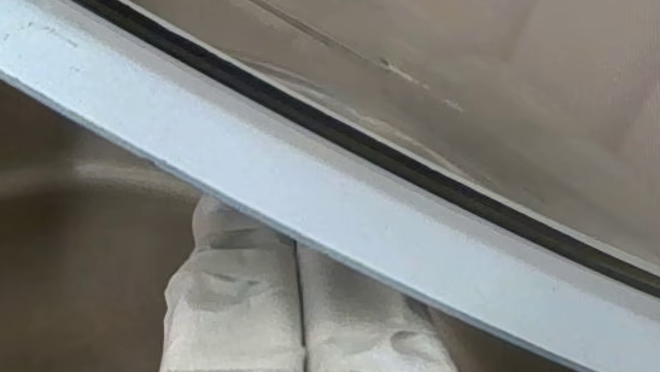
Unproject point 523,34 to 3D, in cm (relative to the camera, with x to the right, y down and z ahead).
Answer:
(10.5, -8.4, 44.8)

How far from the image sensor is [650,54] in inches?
16.06

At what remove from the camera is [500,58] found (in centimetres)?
45.7

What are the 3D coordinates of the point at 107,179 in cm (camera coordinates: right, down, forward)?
(-11.2, -0.3, 38.1)

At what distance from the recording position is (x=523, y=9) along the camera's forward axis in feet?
1.462

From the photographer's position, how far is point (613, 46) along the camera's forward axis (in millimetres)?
418

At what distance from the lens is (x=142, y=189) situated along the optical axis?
384mm

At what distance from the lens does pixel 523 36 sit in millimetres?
448

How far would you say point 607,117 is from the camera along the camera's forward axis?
42.4cm

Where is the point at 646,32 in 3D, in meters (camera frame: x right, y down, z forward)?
(0.154, -0.076, 0.407)

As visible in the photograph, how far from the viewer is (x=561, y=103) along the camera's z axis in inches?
17.25

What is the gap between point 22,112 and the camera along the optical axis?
34.6 centimetres
